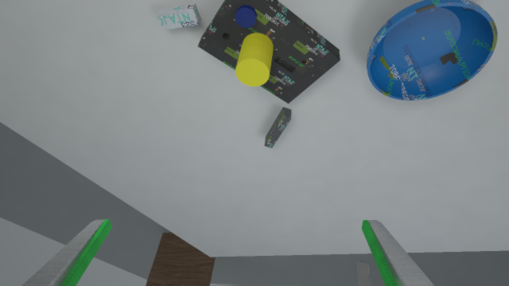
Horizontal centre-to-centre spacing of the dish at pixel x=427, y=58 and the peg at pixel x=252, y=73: 0.209 metres
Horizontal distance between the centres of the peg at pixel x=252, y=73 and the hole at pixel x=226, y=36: 0.044 metres
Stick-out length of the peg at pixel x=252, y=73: 0.055 metres
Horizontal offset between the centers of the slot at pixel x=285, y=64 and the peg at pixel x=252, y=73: 0.046 metres
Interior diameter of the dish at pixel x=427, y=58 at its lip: 0.130 metres
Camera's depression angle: 38 degrees
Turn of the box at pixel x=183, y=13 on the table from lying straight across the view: 13 degrees
